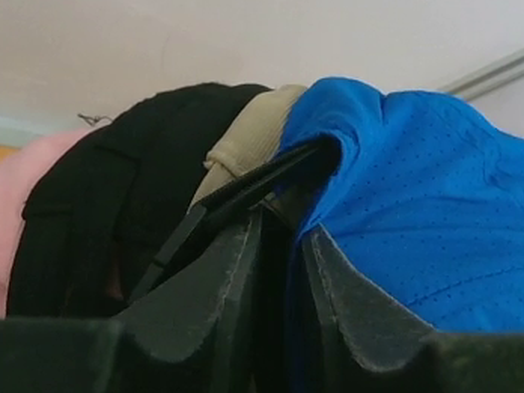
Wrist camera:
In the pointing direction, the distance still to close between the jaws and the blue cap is 7 mm.
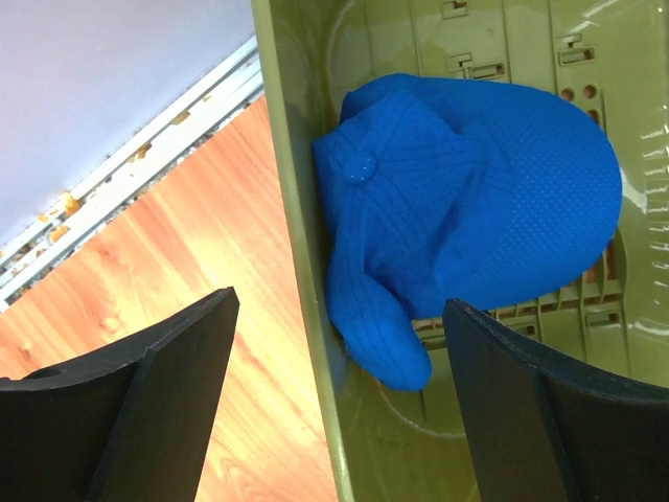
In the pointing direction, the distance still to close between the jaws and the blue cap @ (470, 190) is 70 mm.
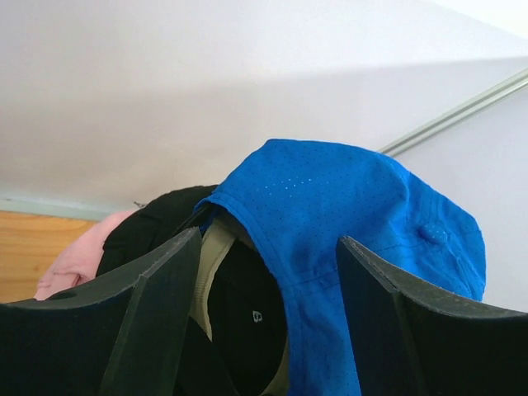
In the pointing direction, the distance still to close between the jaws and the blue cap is 25 mm.
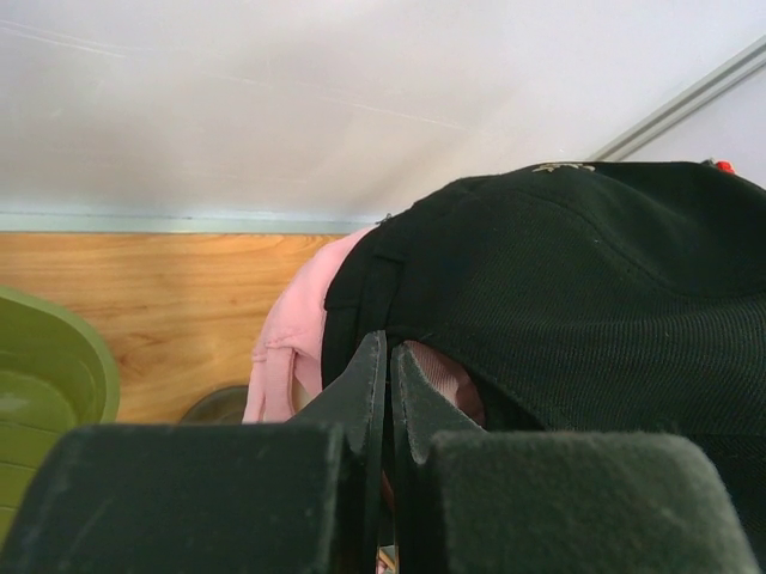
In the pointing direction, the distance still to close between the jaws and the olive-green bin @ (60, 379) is 120 mm.
